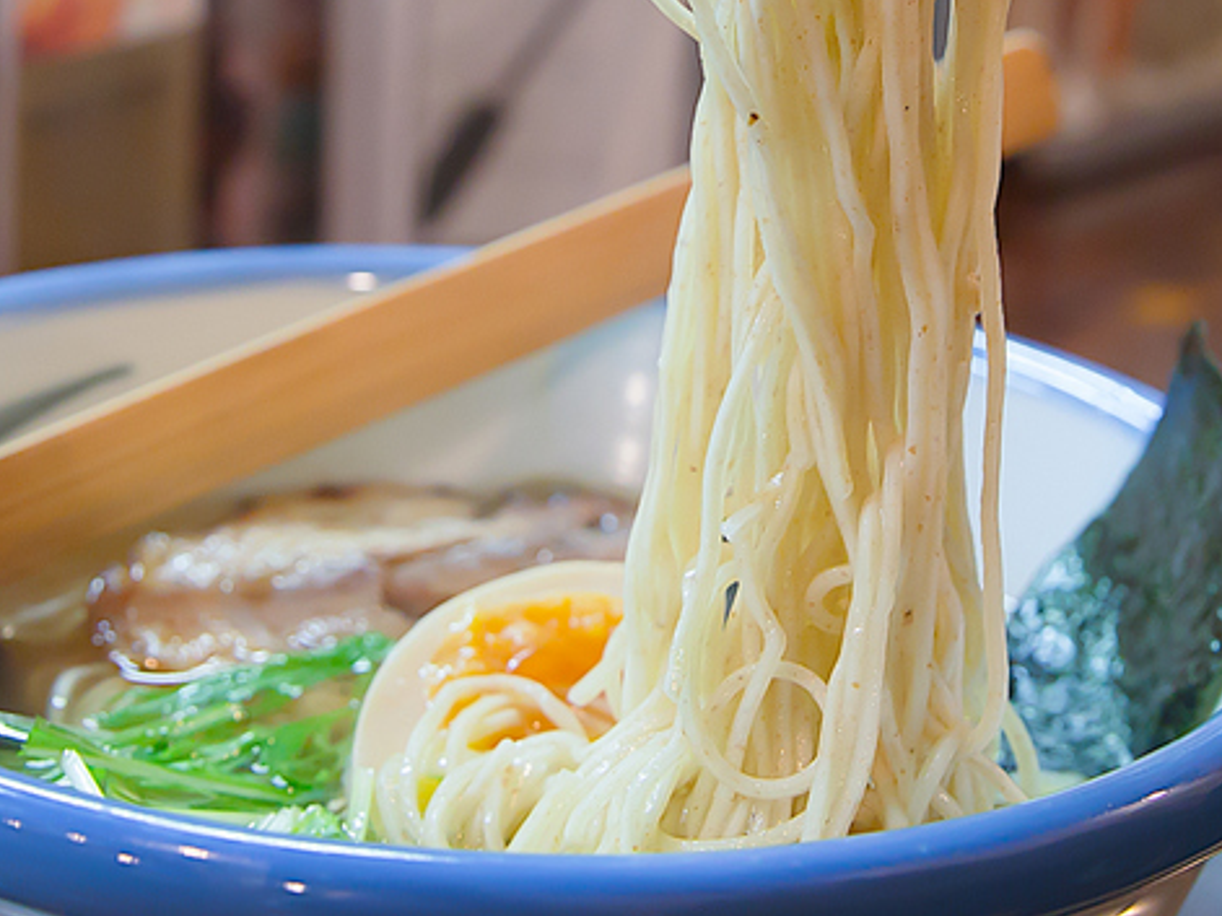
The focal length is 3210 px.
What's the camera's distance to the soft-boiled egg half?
It's 43.1 cm away.
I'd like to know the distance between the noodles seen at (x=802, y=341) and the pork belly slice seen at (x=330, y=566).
Estimated: 13.4 cm.
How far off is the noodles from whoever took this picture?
Close to 36.5 cm.
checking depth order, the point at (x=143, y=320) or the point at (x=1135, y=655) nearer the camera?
Going with the point at (x=1135, y=655).
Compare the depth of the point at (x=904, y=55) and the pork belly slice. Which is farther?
The pork belly slice sits farther back.
